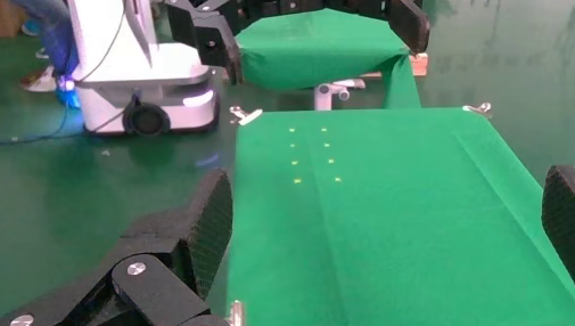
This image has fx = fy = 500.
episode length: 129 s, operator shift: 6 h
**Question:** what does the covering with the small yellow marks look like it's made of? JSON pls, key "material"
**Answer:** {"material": "fabric"}

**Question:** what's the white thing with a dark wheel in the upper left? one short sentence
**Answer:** It's the white wheeled base of a robot or similar machine.

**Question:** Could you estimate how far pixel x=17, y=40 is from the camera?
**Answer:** 3.14 metres

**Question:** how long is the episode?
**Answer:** 129 s

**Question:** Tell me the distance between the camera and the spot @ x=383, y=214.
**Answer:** 0.85 metres

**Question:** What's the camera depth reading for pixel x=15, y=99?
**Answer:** 2.47 metres

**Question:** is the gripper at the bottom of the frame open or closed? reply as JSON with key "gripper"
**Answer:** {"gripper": "open"}

